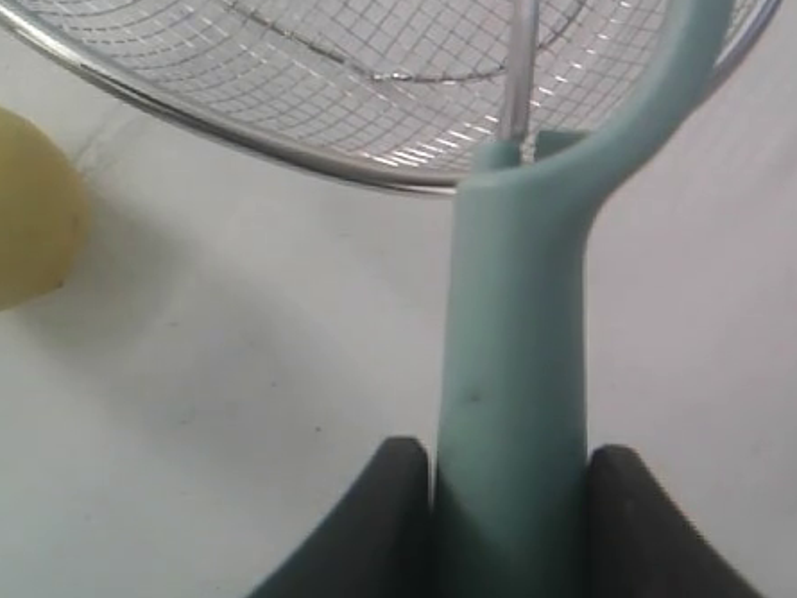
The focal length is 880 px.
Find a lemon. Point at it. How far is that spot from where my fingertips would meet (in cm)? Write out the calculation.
Where the fingertips would meet: at (519, 527), depth ≈ 12.0 cm
Lemon: at (11, 194), depth ≈ 22.2 cm
Ahead = object depth − fingertip depth = 22.2 − 12.0 = 10.2 cm
Right of the fingertips ≈ -12.5 cm
Down from the fingertips ≈ -5.5 cm
Total distance = √(ahead² + right² + down²) = √(10.2² + (-12.5)² + (-5.5)²) = 17.0 cm
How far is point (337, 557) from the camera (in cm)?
8.8
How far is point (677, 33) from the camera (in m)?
0.117
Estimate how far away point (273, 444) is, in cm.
26.8
